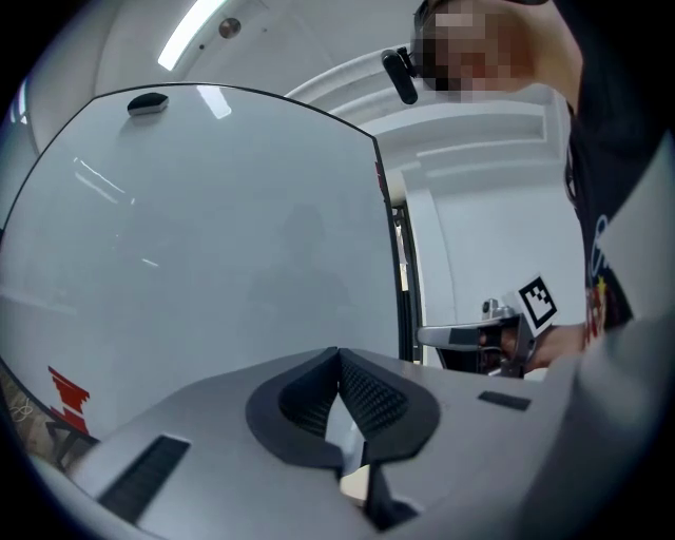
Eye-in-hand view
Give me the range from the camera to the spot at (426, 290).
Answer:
551 mm.
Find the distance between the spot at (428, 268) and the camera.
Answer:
566 mm.
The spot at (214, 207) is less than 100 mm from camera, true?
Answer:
No.
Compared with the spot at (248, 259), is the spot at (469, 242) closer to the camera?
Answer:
No.
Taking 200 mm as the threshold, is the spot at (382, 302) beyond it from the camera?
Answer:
Yes.
